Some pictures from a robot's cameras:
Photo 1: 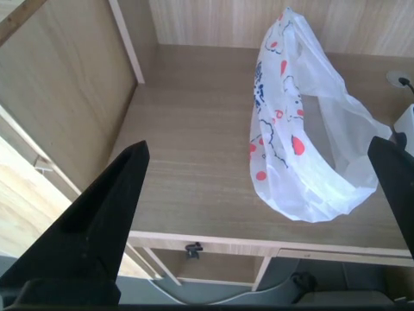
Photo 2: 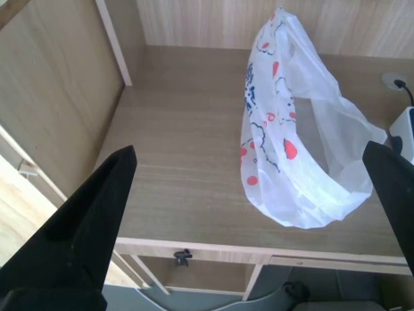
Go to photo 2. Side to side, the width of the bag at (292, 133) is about 27 cm.
